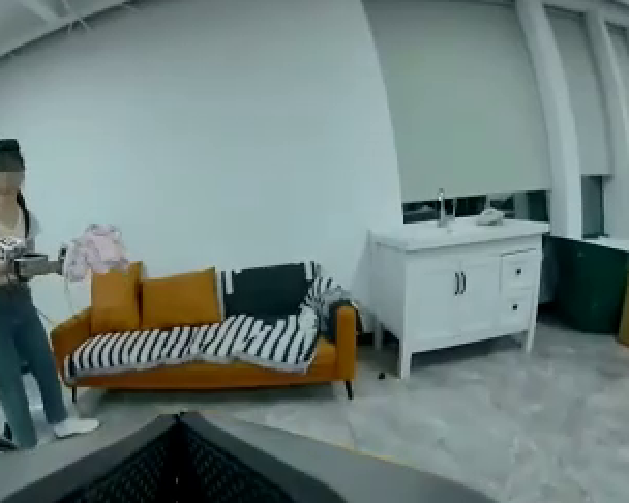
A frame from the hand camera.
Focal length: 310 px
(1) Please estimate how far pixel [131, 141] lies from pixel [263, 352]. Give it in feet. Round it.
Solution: 5 ft
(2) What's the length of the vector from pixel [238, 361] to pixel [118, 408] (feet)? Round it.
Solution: 3 ft
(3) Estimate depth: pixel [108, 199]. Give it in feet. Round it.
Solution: 6 ft
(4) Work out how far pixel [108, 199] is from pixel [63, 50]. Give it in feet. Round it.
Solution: 4 ft
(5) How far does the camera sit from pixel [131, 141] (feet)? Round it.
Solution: 6 ft
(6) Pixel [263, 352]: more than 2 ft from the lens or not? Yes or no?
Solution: yes
